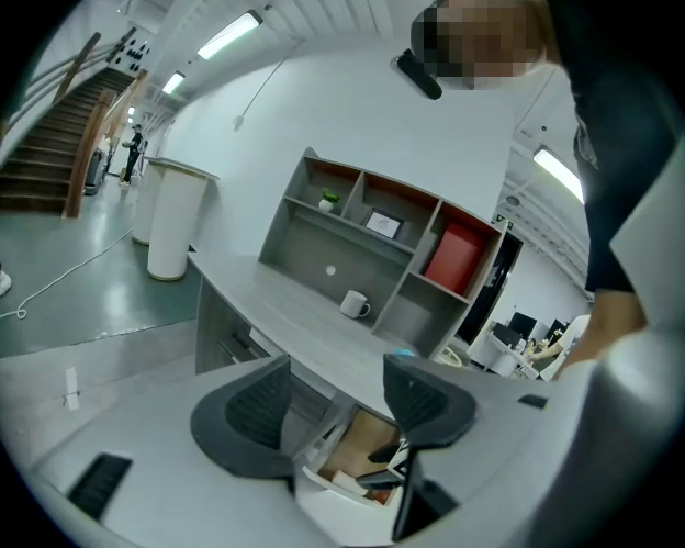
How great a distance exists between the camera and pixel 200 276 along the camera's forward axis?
1108 mm

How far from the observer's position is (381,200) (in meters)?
0.70

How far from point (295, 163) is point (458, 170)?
866 millimetres

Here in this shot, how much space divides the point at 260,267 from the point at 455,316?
85.4 centimetres

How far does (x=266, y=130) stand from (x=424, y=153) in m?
1.12

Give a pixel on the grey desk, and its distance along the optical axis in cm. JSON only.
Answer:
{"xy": [287, 313], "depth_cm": 48.1}

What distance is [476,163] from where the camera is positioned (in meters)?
0.55

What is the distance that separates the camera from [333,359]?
1.237ft

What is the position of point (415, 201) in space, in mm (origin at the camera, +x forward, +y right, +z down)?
(632, 309, -306)

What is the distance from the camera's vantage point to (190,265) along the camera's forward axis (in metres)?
1.13

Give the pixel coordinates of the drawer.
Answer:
(357, 456)

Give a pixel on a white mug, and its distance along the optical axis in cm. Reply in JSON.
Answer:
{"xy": [354, 306], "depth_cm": 65.7}

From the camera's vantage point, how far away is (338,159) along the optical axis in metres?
0.76

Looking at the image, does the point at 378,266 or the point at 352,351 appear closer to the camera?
the point at 352,351

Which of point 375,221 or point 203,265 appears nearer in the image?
point 203,265

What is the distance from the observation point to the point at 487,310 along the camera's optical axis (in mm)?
2722

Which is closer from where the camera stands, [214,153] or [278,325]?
[278,325]

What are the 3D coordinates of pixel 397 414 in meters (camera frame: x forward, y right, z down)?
(0.074, 0.031, 0.079)

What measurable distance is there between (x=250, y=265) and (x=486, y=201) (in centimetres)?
109.6

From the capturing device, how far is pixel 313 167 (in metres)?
0.76
